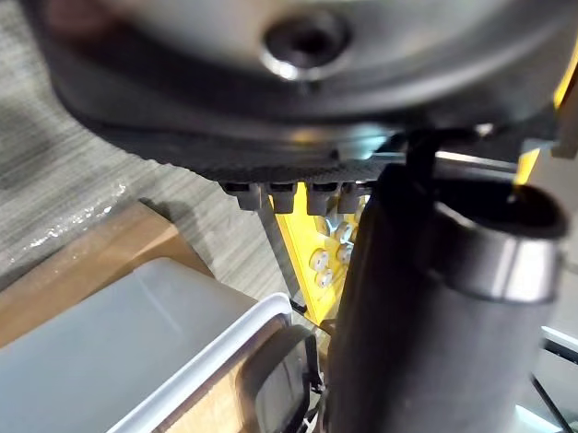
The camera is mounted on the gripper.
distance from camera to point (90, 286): 57 cm
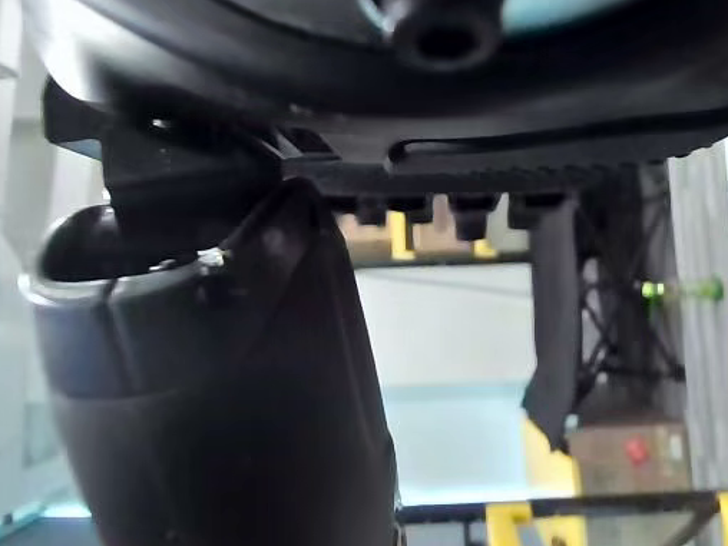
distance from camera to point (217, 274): 5 cm
